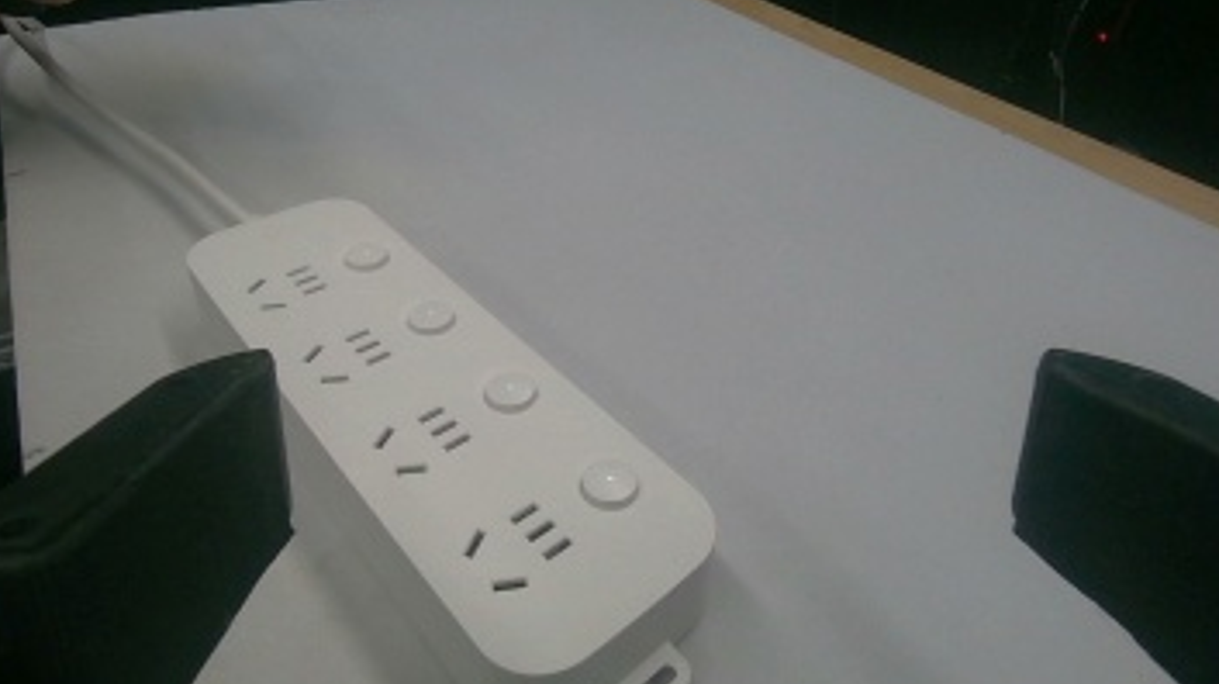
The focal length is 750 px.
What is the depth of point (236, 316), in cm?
23.6
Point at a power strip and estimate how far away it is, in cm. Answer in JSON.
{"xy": [530, 530], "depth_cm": 18.1}
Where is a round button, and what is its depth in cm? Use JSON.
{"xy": [609, 481], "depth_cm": 19.2}
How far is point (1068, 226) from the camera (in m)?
0.37
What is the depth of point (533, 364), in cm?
22.6
